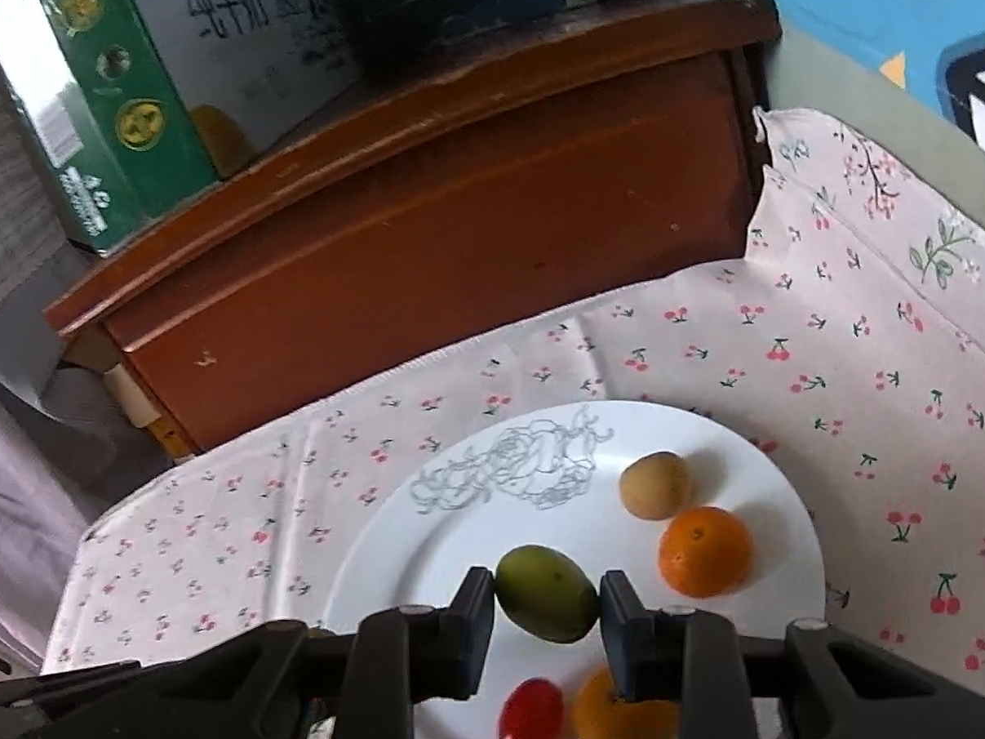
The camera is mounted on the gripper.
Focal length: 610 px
Input: Always grabbing the rightmost remaining item in view, which of the orange at 703,560 or the green fruit at 544,593 gets picked second?
Output: the green fruit
Input: Turn this picture through a full turn: is the orange at 703,560 then on the right or left of it?
Output: right
Input: If the hand sits mid-frame, which side of it, left or right, has more room to spare because of the small tan fruit at 658,483?
Output: left
